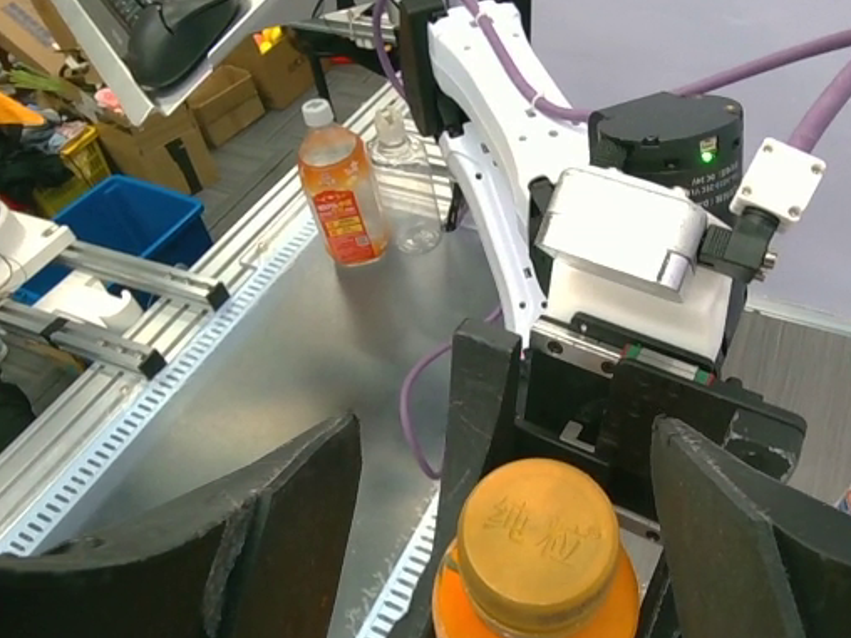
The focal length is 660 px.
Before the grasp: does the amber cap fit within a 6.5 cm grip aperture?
yes

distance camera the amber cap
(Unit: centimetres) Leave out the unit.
15.1

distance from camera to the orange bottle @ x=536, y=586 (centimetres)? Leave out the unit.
14.6

